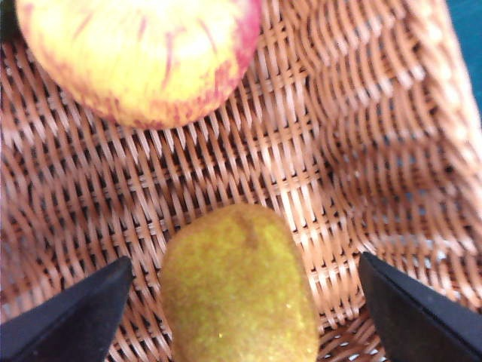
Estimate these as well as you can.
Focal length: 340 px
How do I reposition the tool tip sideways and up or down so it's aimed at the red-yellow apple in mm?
left: 27 mm and up: 71 mm
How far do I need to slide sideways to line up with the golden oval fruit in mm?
left: 3 mm
